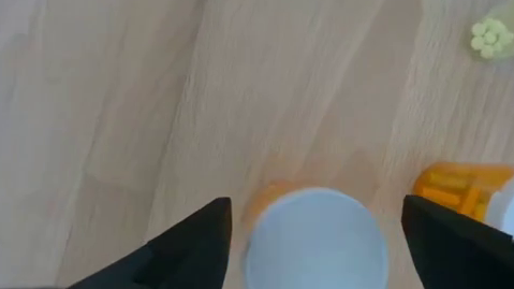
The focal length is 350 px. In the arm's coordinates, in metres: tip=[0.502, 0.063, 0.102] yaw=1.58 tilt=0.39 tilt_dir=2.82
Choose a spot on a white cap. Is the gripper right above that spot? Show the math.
White cap: at (316, 260)
Going straight down, the gripper lands at: (317, 215)
Offset right in the picture: about -0.002 m
Offset up in the picture: about -0.011 m
Picture right, in the arm's axes = (cos(yaw), sin(yaw)) = (cos(1.58), sin(1.58)) = (-0.009, 1.000)
Picture up, in the arm's axes = (-sin(yaw), cos(yaw)) = (-1.000, -0.009)
Move = offset right * picture right + offset up * picture up = -0.002 * (-0.009, 1.000) + (-0.011) * (-1.000, -0.009) = (0.011, -0.002) m
New position = tip + move = (0.502, 0.063) + (0.011, -0.002) = (0.513, 0.061) m
Distance to move = sqrt(0.011^2 + (-0.002)^2) = 0.011 m
Lined up (within 0.02 m)? 0.011 < 0.02, so yes
